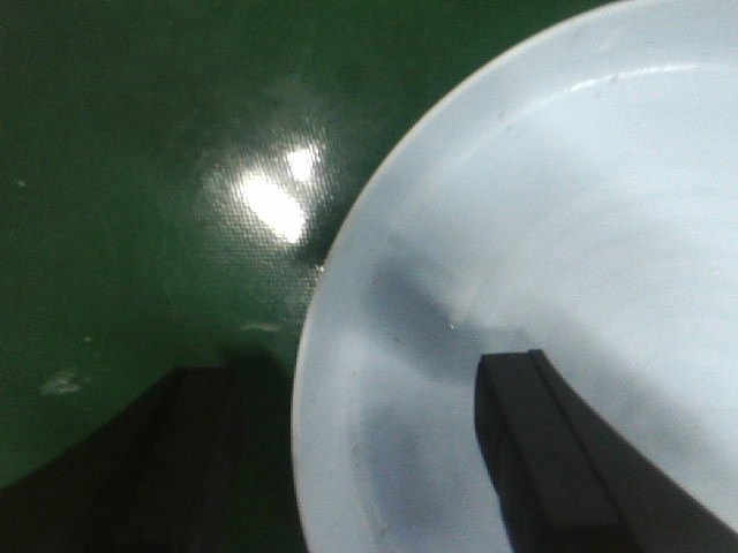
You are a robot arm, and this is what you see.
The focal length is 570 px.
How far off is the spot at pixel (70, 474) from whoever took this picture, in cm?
7.7 cm

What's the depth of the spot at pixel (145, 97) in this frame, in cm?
16.3 cm

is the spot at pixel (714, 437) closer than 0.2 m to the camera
yes

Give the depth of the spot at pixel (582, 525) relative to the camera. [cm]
7.0 cm

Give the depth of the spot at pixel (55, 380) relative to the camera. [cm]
16.2 cm

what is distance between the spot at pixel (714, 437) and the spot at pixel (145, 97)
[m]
0.180 m

